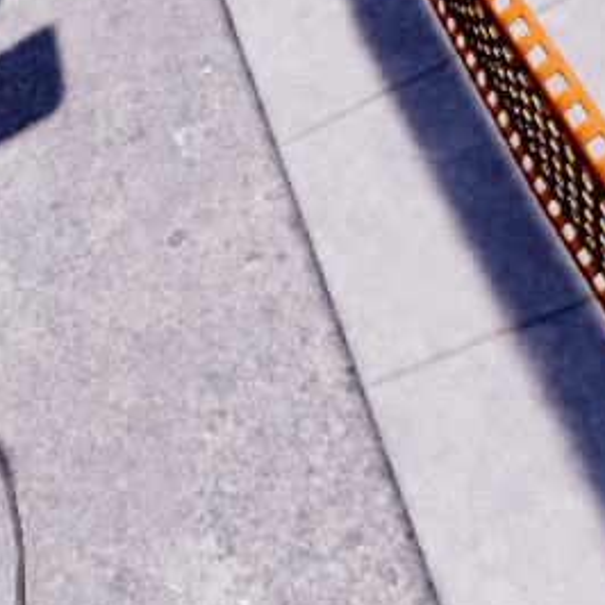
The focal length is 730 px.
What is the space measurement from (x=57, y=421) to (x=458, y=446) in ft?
6.58

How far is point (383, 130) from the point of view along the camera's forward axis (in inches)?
130

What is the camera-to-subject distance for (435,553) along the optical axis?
2.73 meters

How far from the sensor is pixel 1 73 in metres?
4.72

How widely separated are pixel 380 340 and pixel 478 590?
3.07 ft

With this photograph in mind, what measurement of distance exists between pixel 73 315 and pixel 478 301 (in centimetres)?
212

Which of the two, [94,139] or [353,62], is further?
[94,139]

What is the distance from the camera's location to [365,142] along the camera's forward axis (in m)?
3.32

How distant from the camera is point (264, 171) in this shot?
3657 mm

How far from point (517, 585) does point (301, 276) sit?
1.50m

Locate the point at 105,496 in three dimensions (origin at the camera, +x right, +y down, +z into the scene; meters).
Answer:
(-0.93, 0.89, 3.45)

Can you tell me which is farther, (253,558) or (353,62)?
(353,62)

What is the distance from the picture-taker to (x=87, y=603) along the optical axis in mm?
3327

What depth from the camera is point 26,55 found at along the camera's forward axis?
15.4ft

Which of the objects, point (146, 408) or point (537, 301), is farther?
point (146, 408)

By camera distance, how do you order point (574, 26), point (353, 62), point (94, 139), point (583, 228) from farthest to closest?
point (94, 139) > point (353, 62) > point (574, 26) > point (583, 228)

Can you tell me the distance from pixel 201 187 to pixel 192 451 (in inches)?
52.9

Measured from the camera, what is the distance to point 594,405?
2.68 meters

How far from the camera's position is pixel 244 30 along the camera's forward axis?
12.5ft

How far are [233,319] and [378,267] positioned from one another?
78cm

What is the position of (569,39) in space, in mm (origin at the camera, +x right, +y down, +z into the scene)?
(1123, -1128, 3097)

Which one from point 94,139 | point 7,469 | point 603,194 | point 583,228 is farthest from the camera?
point 94,139

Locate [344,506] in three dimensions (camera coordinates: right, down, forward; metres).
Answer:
(0.15, 0.79, 3.04)
